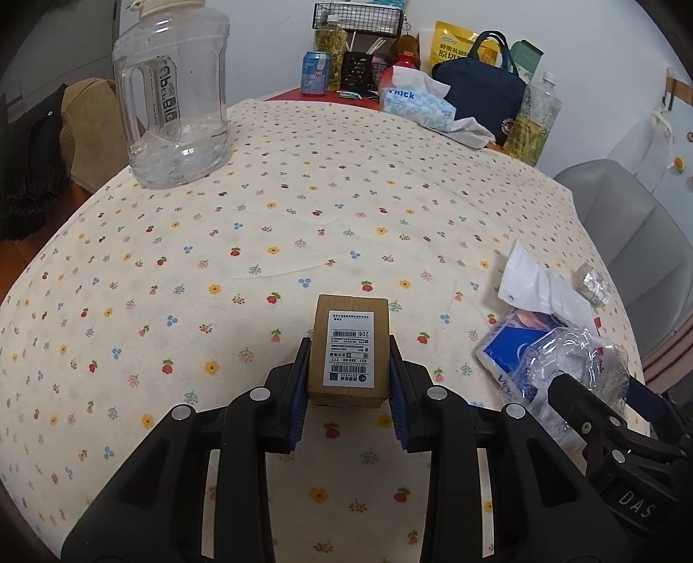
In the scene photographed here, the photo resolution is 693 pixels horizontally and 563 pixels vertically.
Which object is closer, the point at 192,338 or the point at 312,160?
the point at 192,338

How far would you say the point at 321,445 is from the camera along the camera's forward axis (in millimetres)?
102

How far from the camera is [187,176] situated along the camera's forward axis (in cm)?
21.6

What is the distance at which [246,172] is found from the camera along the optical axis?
0.238 metres

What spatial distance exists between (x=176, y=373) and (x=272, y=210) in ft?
0.463

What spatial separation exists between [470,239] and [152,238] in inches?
10.43

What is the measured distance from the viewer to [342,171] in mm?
259

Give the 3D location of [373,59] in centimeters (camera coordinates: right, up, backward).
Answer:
(7.7, 62.4, -57.4)

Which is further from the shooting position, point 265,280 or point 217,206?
point 217,206

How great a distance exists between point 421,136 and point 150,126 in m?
0.389

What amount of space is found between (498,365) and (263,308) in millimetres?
136

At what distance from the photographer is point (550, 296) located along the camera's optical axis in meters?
0.149

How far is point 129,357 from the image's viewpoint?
0.107m

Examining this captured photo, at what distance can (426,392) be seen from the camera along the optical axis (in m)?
0.078

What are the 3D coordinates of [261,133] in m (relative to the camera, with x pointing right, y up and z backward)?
(-0.115, 0.197, -0.314)

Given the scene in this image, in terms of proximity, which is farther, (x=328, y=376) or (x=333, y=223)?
(x=333, y=223)

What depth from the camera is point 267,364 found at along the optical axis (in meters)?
0.124

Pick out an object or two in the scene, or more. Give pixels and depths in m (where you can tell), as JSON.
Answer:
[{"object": "big clear water jug", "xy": [173, 95]}, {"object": "can", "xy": [315, 72], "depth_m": 0.471}, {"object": "wire basket", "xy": [357, 17]}, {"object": "small brown cardboard box", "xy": [350, 351], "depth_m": 0.103}]
